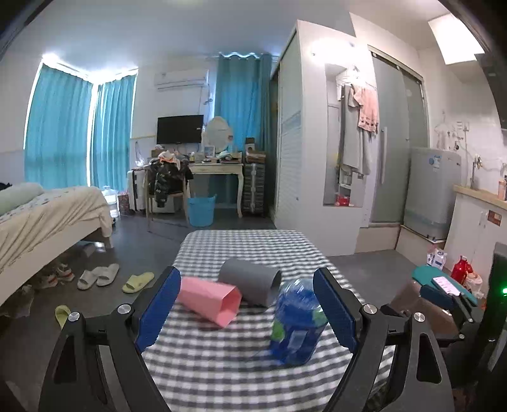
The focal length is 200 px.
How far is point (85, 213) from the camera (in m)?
1.130
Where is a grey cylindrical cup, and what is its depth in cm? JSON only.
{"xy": [250, 280], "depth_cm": 31.1}
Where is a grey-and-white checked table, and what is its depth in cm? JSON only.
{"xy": [222, 364], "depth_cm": 20.2}
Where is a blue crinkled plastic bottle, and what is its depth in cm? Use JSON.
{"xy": [296, 320], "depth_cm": 17.9}
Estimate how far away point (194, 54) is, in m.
2.183
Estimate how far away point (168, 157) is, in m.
1.710
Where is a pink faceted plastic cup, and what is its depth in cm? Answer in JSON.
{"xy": [209, 299], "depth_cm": 26.4}
